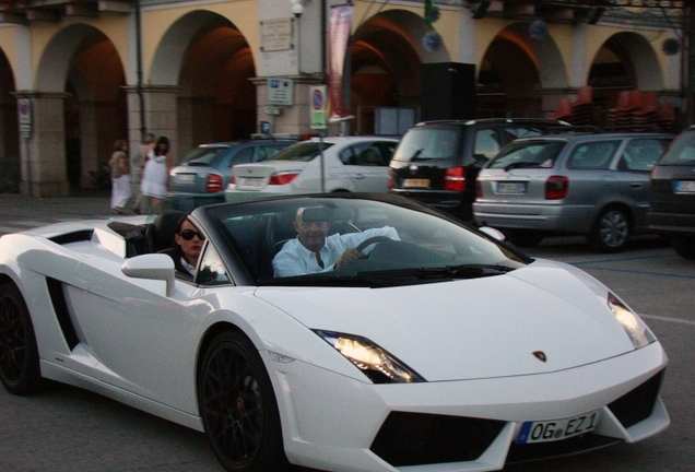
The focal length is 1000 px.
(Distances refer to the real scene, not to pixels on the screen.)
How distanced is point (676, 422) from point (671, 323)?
295 cm

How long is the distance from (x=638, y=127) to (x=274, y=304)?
17.8 meters

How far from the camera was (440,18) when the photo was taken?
25.6m

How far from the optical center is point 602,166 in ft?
42.6

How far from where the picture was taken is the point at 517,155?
13.2 metres

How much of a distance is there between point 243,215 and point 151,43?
75.7ft

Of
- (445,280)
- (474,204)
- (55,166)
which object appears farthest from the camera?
(55,166)

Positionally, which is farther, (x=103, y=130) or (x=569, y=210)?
(x=103, y=130)

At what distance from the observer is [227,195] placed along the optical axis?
15781 mm

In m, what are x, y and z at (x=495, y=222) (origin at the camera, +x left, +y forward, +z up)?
(-1.96, 13.21, 0.18)

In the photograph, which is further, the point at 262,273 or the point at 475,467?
the point at 262,273

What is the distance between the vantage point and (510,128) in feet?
49.2

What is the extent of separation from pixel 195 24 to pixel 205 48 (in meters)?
4.50

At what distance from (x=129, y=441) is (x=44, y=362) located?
1055 millimetres

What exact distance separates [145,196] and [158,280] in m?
12.3

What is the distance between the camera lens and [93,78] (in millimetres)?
34125

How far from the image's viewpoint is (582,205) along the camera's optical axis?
41.6 feet

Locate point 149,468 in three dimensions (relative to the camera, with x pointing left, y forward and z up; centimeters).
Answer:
(85, 430, -100)

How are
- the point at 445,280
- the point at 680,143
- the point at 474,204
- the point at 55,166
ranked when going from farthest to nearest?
the point at 55,166 > the point at 474,204 > the point at 680,143 > the point at 445,280

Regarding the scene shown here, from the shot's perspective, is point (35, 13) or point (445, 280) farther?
point (35, 13)

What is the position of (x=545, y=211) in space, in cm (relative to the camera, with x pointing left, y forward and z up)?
(-251, 1264, 31)

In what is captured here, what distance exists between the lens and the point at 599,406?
3676 millimetres

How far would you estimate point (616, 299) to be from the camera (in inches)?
178
